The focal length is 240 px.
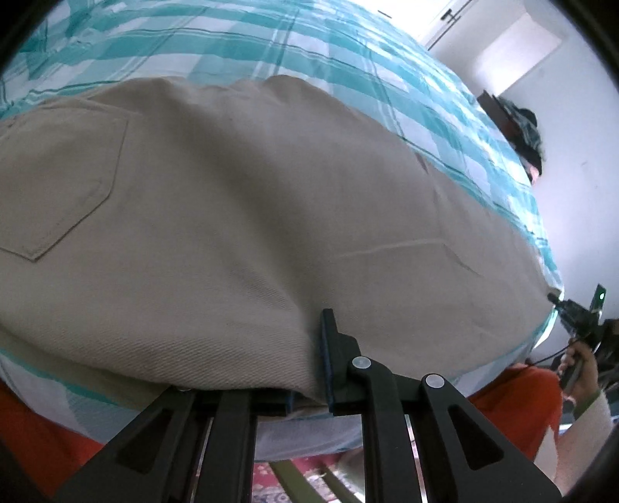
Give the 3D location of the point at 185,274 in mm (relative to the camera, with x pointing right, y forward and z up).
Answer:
(-54, 97, -8)

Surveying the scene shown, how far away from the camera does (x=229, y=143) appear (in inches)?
4.96

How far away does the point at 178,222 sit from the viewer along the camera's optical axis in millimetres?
107

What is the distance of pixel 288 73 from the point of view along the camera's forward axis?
0.232 m

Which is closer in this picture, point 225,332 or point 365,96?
point 225,332

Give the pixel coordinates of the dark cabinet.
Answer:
[500,115]

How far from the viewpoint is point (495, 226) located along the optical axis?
0.840ft

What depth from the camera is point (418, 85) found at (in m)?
0.398

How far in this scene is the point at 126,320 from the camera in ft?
0.237

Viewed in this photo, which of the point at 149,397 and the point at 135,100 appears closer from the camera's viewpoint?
the point at 149,397

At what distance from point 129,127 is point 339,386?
193 mm

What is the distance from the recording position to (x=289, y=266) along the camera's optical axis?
0.397ft

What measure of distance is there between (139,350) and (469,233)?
283 millimetres

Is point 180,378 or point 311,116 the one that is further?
point 311,116

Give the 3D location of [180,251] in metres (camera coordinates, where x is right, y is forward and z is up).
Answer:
(-0.059, 0.102, 0.002)

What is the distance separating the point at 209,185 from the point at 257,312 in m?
0.072

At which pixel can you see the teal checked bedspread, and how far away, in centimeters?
[309, 58], 26.7 centimeters

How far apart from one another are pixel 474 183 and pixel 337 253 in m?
0.343

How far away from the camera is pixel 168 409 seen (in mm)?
55
